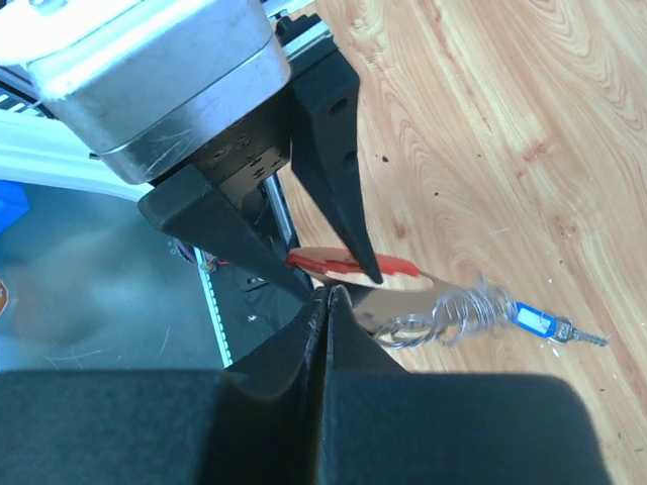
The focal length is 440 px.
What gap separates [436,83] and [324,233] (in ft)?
0.728

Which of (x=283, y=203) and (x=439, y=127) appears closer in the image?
(x=439, y=127)

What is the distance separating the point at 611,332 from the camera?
1.313 ft

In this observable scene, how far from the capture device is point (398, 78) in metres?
0.522

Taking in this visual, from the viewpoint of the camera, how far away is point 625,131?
0.430 metres

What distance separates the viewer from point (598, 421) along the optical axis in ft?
1.278

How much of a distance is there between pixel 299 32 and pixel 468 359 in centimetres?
38.6

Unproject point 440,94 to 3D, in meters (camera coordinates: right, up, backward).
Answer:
(0.137, 0.174, -0.501)

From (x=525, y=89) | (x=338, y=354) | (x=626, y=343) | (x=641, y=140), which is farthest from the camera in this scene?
(x=525, y=89)

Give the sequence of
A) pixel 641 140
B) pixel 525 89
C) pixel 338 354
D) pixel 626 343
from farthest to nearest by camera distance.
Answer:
1. pixel 525 89
2. pixel 641 140
3. pixel 626 343
4. pixel 338 354

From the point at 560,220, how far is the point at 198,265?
0.421 metres

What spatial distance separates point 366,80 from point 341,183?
0.406 meters

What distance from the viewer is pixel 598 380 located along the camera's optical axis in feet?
1.299

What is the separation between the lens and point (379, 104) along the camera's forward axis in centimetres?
52.3

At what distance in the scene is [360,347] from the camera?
9.1 centimetres

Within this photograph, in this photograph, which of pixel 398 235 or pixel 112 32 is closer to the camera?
pixel 112 32

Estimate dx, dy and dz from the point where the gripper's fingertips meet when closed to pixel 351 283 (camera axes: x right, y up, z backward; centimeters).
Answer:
(1.1, -0.1, -5.8)

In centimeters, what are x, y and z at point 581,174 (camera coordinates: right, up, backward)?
(26.9, 7.1, -43.5)

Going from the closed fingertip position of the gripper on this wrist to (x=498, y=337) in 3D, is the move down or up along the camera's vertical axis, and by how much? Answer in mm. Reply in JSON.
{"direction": "down", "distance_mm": 78}

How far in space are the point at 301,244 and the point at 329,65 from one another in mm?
387

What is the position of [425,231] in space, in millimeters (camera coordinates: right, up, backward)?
(113, 12, -476)

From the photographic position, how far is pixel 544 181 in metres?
0.446

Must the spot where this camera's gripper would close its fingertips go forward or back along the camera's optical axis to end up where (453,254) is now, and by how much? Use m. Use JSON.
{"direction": "forward", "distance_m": 0.312}

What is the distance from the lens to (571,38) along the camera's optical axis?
465 millimetres

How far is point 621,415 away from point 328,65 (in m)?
0.428

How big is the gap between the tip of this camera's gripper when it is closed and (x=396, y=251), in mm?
342

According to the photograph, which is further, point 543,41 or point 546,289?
point 543,41
